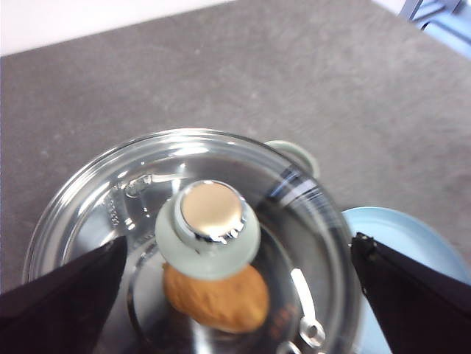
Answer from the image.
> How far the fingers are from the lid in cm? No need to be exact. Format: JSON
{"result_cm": 19}
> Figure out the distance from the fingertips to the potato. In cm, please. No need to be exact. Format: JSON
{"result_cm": 15}
